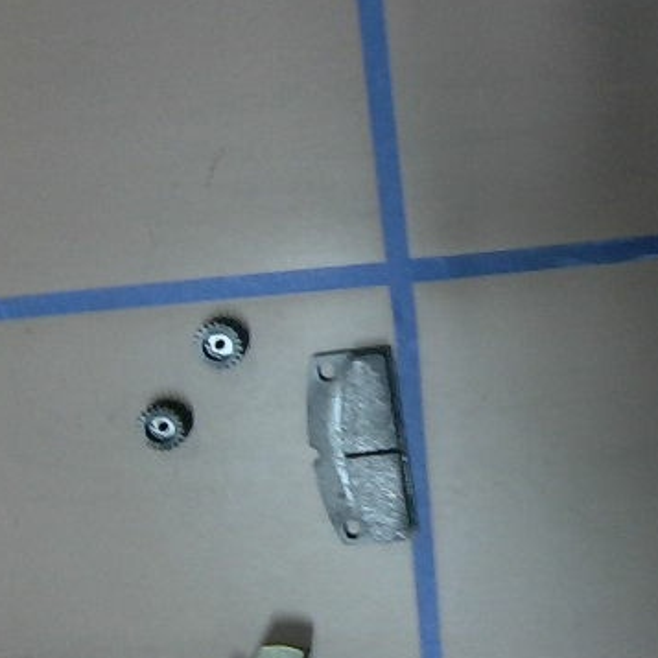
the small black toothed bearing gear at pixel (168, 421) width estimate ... 0.022 metres.
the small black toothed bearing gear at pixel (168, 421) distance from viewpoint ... 0.370 metres.
